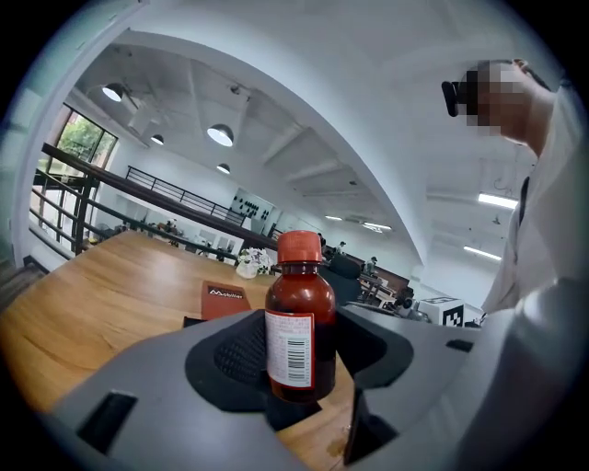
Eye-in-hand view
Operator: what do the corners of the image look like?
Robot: black, from fisheye vignetting
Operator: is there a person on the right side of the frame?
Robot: Yes, someone with a pixelated face is at the right.
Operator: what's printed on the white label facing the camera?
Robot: a black barcode
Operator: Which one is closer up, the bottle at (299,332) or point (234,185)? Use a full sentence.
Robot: Between the bottle at (299,332) and point (234,185), the one more in the foreground is the bottle at (299,332).
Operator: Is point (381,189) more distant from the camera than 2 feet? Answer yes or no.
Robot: Yes.
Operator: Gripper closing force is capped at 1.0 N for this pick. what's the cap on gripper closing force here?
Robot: 1.0 N
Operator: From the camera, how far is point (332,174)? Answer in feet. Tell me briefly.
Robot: Measured from the camera, point (332,174) is 13.8 feet away.
